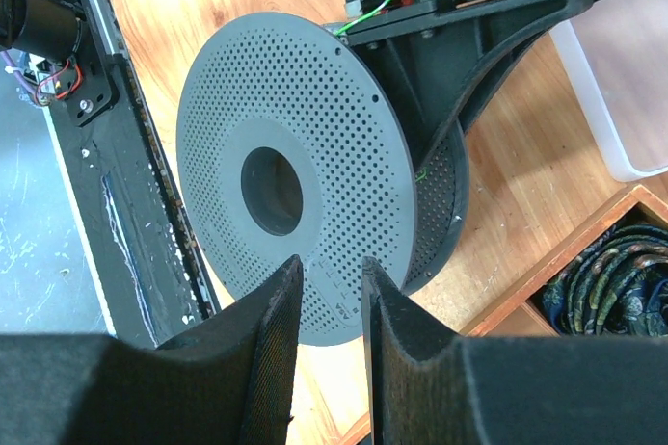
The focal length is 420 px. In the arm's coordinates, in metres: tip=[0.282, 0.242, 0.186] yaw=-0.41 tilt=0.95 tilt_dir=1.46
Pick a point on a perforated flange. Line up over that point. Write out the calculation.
Perforated flange: pixel (295, 161)
Spot straight below the gripper: (430, 244)
Error right in the picture ~ -0.053 m
Error up in the picture ~ 0.050 m
Picture right, in the arm's axes = (cos(yaw), sin(yaw)) = (cos(-0.41), sin(-0.41)) = (0.917, -0.399)
Picture up, in the arm's axes = (-sin(yaw), cos(yaw)) = (0.399, 0.917)
Move = error right * picture right + error up * picture up = -0.053 * (0.917, -0.399) + 0.050 * (0.399, 0.917) = (-0.029, 0.067) m
New position = tip + move = (0.282, 0.242) + (-0.029, 0.067) = (0.253, 0.309) m
Length of the move = sqrt((-0.029)**2 + 0.067**2) = 0.073 m
Lined up to begin with (within 0.02 m)? 0.073 >= 0.02, so no
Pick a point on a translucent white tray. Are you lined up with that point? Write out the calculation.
Translucent white tray: pixel (661, 50)
Spot straight below the gripper: (430, 244)
Error right in the picture ~ 0.143 m
Error up in the picture ~ 0.122 m
Picture right, in the arm's axes = (cos(yaw), sin(yaw)) = (cos(-0.41), sin(-0.41)) = (0.917, -0.399)
Picture up, in the arm's axes = (-sin(yaw), cos(yaw)) = (0.399, 0.917)
Move = error right * picture right + error up * picture up = 0.143 * (0.917, -0.399) + 0.122 * (0.399, 0.917) = (0.180, 0.055) m
New position = tip + move = (0.282, 0.242) + (0.180, 0.055) = (0.462, 0.297) m
Length of the move = sqrt(0.180**2 + 0.055**2) = 0.188 m
Lined up (within 0.02 m)? 0.188 >= 0.02, so no
